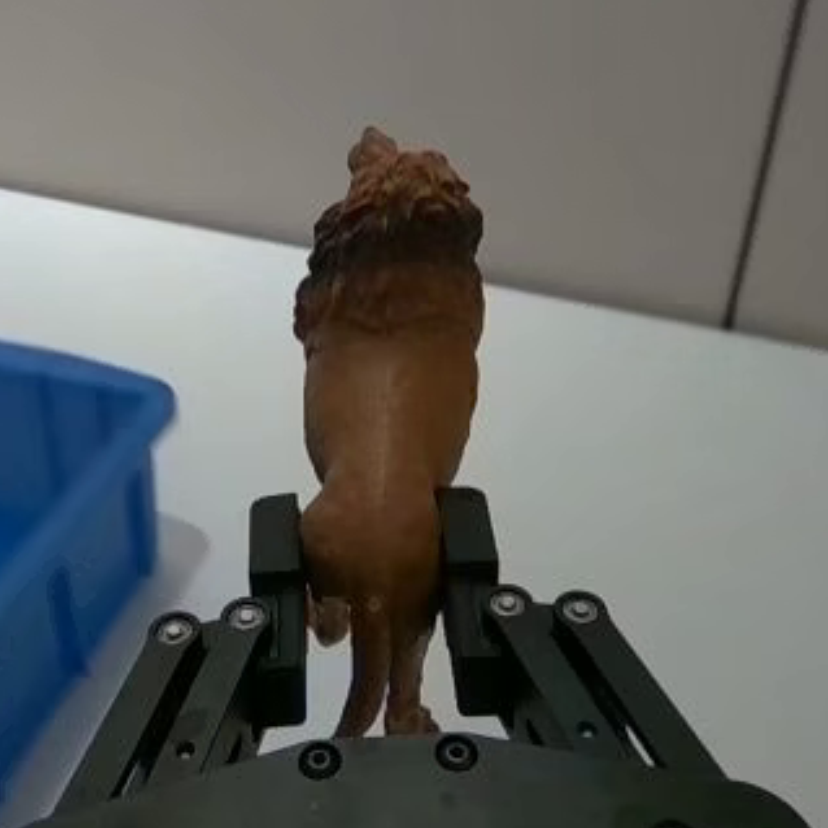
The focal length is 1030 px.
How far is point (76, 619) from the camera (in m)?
0.317
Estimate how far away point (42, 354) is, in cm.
37.0
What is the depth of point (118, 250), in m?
0.584
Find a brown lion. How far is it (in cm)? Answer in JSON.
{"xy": [393, 343], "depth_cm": 16.3}
